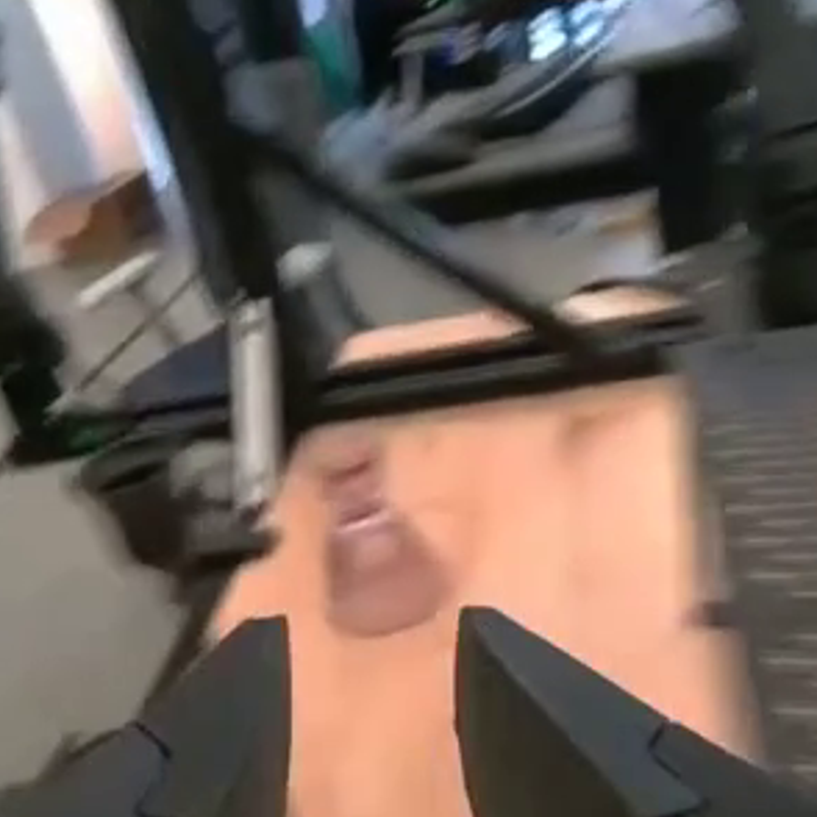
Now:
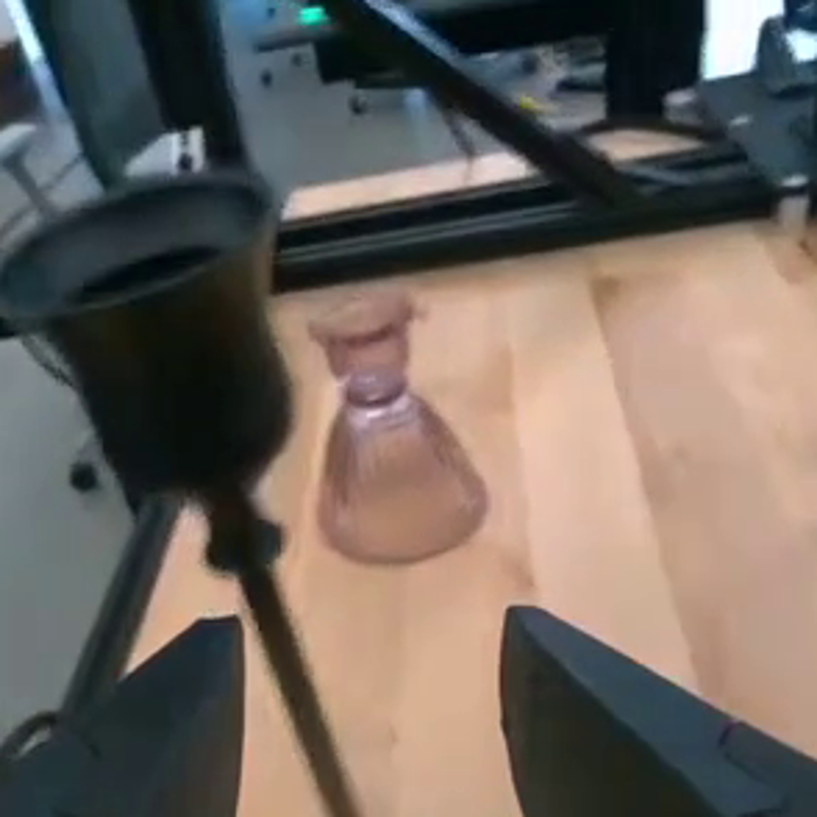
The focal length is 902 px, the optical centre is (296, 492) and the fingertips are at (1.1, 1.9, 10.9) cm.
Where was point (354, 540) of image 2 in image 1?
[346, 617]
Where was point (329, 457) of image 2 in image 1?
[328, 555]
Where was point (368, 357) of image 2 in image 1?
[347, 486]
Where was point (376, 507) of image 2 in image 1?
[361, 593]
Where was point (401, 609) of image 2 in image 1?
[372, 668]
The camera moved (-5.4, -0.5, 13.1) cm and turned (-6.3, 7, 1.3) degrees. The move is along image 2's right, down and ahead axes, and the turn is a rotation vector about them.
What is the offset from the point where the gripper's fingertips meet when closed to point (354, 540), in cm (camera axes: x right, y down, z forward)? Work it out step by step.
Same point in image 1: (346, 617)
Lens distortion: small
Without the rotation = (346, 617) rotated by (6.3, -7, -1.3) degrees = (237, 517)
Shift in x = 237 − 354 = -117 px
Pixels from centre = 237 − 296 = -59 px
Depth = (focal length × move right − pixels from centre × move ahead) ÷ shift = (902 × (-5.4) − (-59) × 13.1) ÷ (-117) = (-4870.8 − (-772.9)) ÷ (-117) = -4097.9 ÷ (-117) = 35.0 cm
Right of the camera = (x − centre x) × depth ÷ focal length = (354 − 296) × 35.0 ÷ 902 = 2.3 cm
Down from the camera = (y − centre y) × depth ÷ focal length = (540 − 492) × 35.0 ÷ 902 = 1.9 cm
From the fingertips = (right, down, depth) − fingertips = (2.3, 1.9, 35.0) − (1.1, 1.9, 10.9) = (1.2, 0.0, 24.1) cm
Would the fingertips close on that exact spot? no
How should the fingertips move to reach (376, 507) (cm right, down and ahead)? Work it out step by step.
Same point in image 1: (361, 593)
Lens distortion: small
Without the rotation = (361, 593) rotated by (6.3, -7, -1.3) degrees = (252, 493)
Shift in x = 252 − 376 = -124 px
Pixels from centre = 252 − 296 = -44 px
Depth = (focal length × move right − pixels from centre × move ahead) ÷ shift = (902 × (-5.4) − (-44) × 13.1) ÷ (-124) = (-4870.8 − (-576.4)) ÷ (-124) = -4294.4 ÷ (-124) = 34.6 cm
Right of the camera = (x − centre x) × depth ÷ focal length = (376 − 296) × 34.6 ÷ 902 = 3.1 cm
Down from the camera = (y − centre y) × depth ÷ focal length = (507 − 492) × 34.6 ÷ 902 = 0.6 cm
From the fingertips = (right, down, depth) − fingertips = (3.1, 0.6, 34.6) − (1.1, 1.9, 10.9) = (2.0, -1.3, 23.7) cm
Would the fingertips close on that exact spot? no
